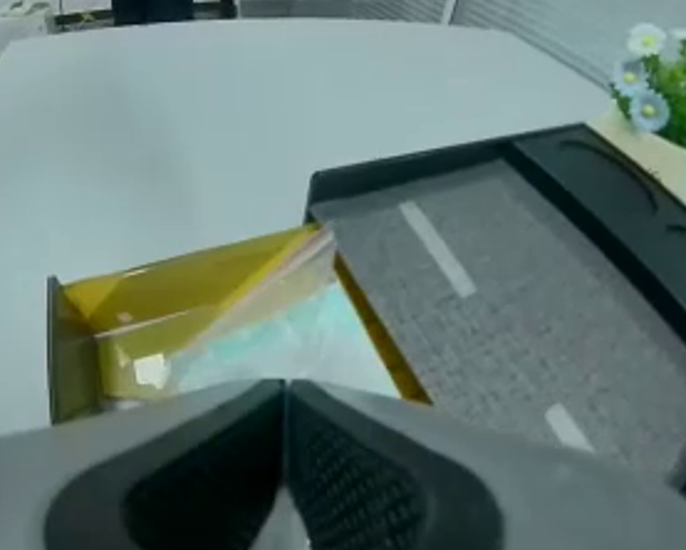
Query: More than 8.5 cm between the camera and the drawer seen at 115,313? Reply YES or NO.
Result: YES.
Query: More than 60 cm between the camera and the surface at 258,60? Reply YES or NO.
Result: NO.
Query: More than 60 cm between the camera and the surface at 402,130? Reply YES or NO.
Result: NO.
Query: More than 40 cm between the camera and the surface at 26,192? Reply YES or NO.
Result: NO.
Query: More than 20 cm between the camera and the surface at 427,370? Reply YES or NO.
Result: NO.
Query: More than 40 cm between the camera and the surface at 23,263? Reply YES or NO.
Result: NO.
